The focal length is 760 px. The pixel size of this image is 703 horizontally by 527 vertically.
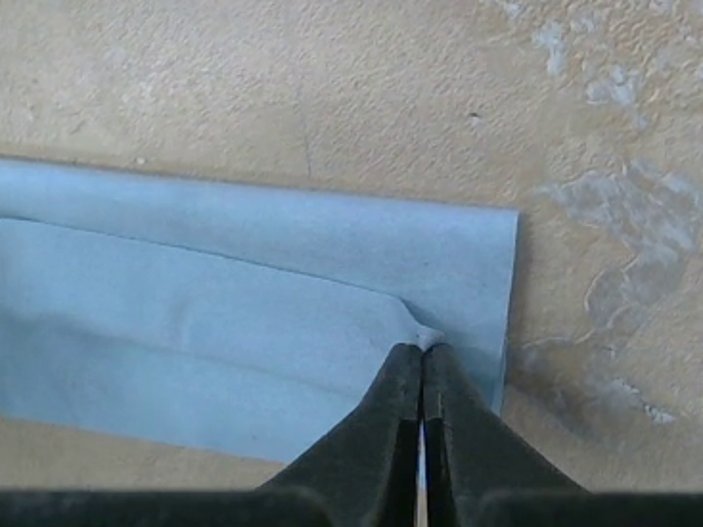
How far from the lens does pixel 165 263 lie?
0.560 feet

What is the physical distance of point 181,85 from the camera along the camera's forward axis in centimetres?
16.5

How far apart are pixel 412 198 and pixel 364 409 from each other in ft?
0.191

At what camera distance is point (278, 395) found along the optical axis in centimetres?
17.1

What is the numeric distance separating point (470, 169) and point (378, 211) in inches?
0.81

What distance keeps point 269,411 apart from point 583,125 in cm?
9.3

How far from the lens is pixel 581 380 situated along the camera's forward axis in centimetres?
15.2

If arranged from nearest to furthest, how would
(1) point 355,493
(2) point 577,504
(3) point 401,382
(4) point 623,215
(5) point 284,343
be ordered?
(2) point 577,504
(1) point 355,493
(3) point 401,382
(4) point 623,215
(5) point 284,343

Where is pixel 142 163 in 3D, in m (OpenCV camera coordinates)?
(-0.046, -0.022, 0.171)

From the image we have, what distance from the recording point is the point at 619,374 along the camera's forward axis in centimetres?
14.9

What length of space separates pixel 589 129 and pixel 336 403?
0.259 ft

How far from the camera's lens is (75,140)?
17.5cm

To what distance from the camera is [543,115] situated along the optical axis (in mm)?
143

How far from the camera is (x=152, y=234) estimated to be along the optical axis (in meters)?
0.170

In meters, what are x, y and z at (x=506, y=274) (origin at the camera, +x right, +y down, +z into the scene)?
(0.031, 0.002, 0.149)

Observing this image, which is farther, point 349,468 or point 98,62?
point 98,62

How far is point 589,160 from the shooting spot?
0.142 meters

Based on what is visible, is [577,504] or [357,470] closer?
[577,504]

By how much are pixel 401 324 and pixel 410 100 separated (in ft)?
0.149

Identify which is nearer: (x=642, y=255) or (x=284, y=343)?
(x=642, y=255)

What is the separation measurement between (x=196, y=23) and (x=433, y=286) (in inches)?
2.89

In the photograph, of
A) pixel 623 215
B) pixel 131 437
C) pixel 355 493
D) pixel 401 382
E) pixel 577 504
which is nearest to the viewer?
pixel 577 504

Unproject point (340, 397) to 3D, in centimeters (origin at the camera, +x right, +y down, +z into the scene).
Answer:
(-0.2, 2.9, 16.6)
